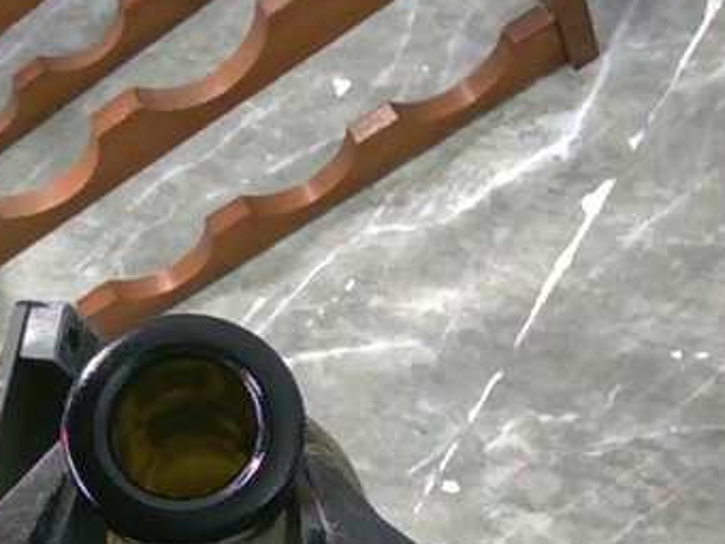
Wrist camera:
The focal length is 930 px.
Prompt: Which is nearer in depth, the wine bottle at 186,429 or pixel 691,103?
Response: Going with the wine bottle at 186,429.

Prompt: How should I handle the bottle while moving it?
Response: Grip it firmly and avoid knocking it.

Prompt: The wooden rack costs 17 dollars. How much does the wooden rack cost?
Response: The wooden rack costs 17 dollars.

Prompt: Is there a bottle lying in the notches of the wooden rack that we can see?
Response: No, the visible notches are empty.

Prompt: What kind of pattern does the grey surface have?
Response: It has a marble-like pattern with white veins and streaks.

